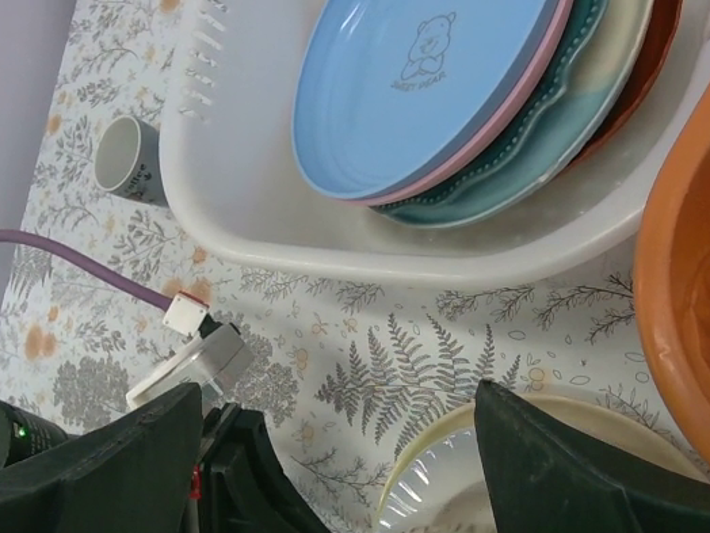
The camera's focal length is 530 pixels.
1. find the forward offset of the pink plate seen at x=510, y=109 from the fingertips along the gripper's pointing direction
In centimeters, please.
Estimated 14.5 centimeters.
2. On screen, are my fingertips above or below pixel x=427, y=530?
In the photo, the fingertips are above pixel x=427, y=530.
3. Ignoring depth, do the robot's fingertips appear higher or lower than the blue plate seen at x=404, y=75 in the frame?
In the frame, the robot's fingertips appear lower than the blue plate seen at x=404, y=75.
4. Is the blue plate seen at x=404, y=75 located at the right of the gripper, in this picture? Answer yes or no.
Yes.
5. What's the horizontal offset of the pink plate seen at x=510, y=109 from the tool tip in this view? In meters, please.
Should be 0.075 meters to the right.
